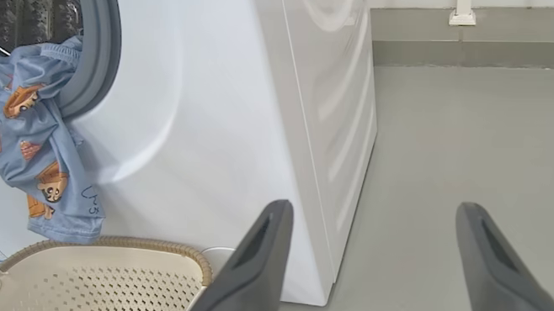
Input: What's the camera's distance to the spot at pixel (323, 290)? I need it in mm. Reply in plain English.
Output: I'd estimate 504 millimetres.
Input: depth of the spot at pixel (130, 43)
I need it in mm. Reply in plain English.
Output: Somewhere near 378 millimetres.
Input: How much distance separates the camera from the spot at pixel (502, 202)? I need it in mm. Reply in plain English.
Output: Depth: 588 millimetres.
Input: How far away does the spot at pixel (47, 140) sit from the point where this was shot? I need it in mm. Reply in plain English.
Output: Approximately 463 millimetres.
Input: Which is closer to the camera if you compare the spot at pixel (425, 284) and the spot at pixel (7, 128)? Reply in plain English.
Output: That would be the spot at pixel (7, 128).
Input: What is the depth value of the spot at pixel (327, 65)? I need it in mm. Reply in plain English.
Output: Close to 452 millimetres.
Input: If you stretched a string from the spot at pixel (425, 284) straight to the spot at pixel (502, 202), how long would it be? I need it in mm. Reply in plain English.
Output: They're about 191 millimetres apart.
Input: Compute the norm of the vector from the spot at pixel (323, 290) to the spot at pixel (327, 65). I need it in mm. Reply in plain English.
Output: 269 millimetres
